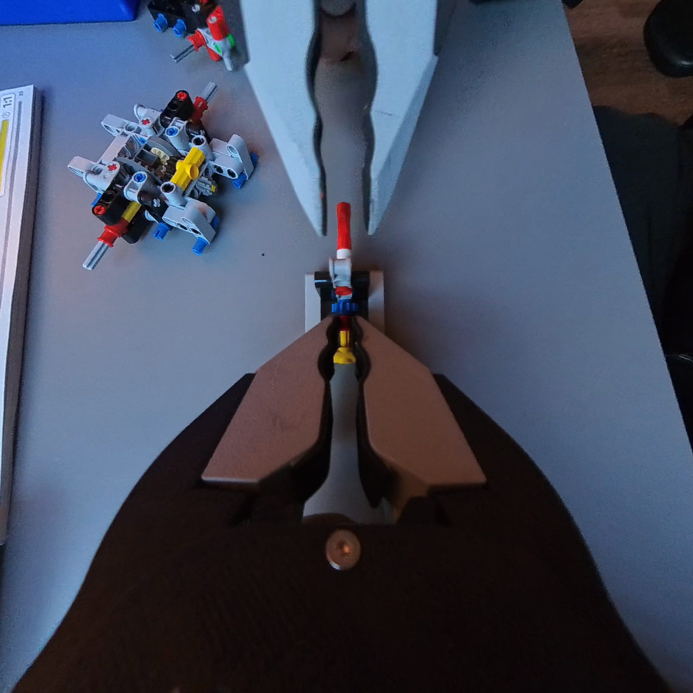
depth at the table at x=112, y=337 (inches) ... 6
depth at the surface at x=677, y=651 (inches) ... 5
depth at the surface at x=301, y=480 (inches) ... 3
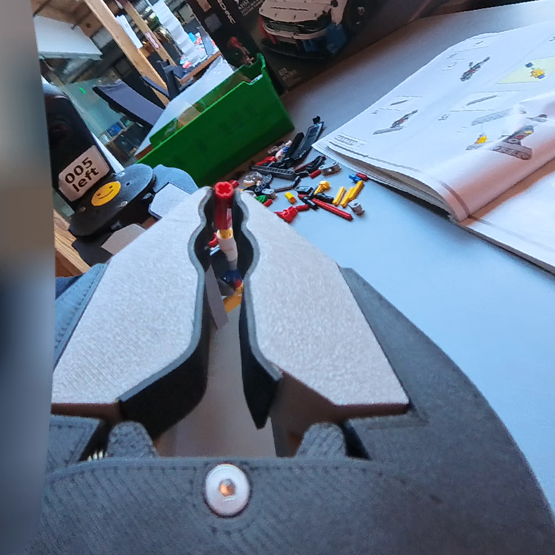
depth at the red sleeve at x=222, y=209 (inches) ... 5
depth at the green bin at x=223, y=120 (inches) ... 21
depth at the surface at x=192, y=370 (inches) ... 3
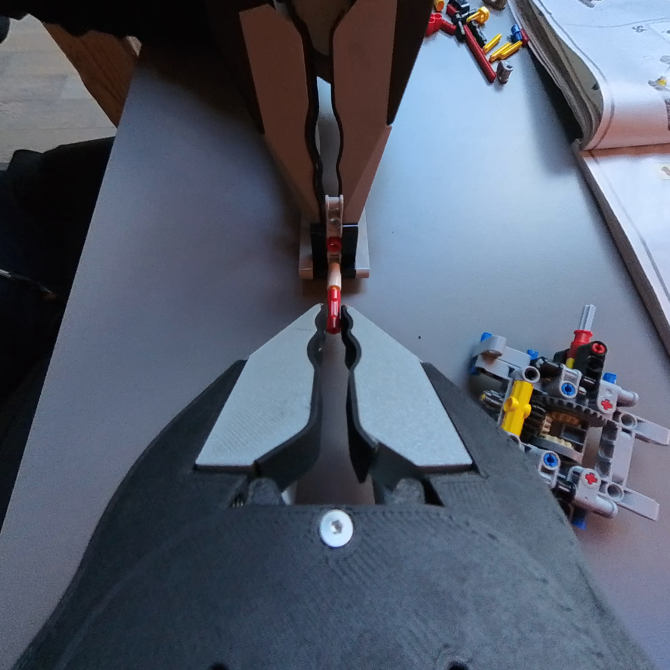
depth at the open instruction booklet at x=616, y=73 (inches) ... 7
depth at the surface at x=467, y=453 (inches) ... 3
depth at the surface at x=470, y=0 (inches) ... 10
